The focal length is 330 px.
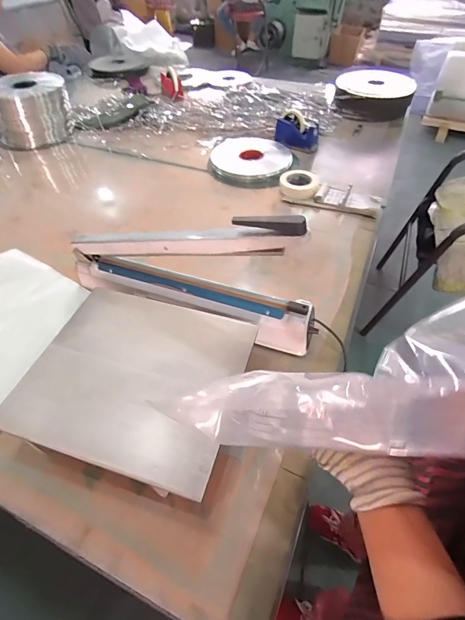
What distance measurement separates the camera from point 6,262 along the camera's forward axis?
786 mm

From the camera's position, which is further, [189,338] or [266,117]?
[266,117]

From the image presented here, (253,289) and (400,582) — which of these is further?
(253,289)

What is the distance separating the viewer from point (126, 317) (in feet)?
2.01

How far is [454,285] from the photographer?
1.15 meters

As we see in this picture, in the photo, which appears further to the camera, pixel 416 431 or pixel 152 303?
pixel 152 303

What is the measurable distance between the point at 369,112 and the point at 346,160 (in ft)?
1.28

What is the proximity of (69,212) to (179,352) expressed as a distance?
3.753 ft

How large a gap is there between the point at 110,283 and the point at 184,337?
0.749 ft

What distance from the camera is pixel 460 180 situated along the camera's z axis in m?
1.38

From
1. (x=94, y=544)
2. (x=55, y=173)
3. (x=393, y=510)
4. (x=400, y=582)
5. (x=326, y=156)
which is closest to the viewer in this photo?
(x=400, y=582)

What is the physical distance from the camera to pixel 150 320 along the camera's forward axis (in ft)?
2.00

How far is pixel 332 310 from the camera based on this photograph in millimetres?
726

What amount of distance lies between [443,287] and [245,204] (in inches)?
30.58

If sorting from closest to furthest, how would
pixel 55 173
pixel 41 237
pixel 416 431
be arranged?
1. pixel 416 431
2. pixel 41 237
3. pixel 55 173

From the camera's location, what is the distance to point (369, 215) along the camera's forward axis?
0.95 metres

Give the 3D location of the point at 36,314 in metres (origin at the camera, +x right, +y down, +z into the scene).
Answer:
(-0.421, 0.010, 0.711)

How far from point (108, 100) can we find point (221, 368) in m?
1.55

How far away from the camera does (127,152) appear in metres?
1.24

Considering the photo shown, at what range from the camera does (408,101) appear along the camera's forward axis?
134.5 cm

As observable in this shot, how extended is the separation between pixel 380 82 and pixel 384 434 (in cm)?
168.7

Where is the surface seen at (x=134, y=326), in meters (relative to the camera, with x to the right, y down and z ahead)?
(-0.176, 0.030, 0.600)

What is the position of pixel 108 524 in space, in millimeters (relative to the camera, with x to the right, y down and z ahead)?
(-178, 309, 477)
